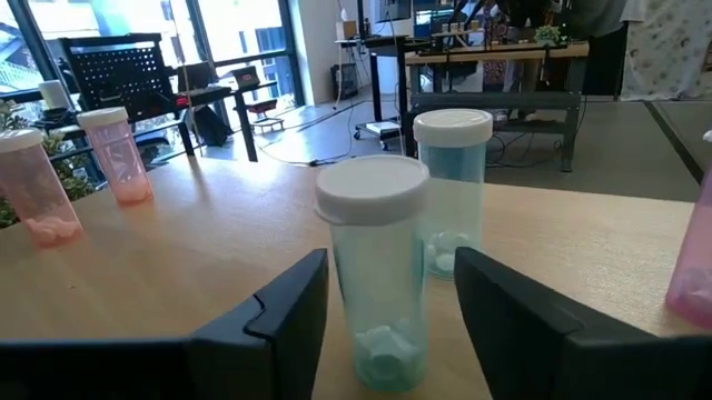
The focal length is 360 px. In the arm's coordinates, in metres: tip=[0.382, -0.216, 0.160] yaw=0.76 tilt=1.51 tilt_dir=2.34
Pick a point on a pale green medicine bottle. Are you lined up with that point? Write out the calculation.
Pale green medicine bottle: pixel (373, 277)
Where the gripper would land, going straight down: (404, 327)
Error right in the image ≈ -0.006 m
Error up in the image ≈ -0.023 m (as if seen from straight overhead; perspective puts the point's pixel above the landing spot)
Image right, in the arm's axes = (cos(yaw), sin(yaw)) = (cos(0.76), sin(0.76)) = (0.725, 0.689)
Image up, in the arm's axes = (-sin(yaw), cos(yaw)) = (-0.689, 0.725)
Move = error right · image right + error up · image up = -0.006 · (0.725, 0.689) + (-0.023) · (-0.689, 0.725) = (0.011, -0.021) m
Goal = tip + move = (0.382, -0.216) + (0.011, -0.021) = (0.393, -0.237) m
Length of the move = √(0.011² + (-0.021)²) = 0.024 m
Lined up (within 0.02 m)? 0.024 ≥ 0.02, so no
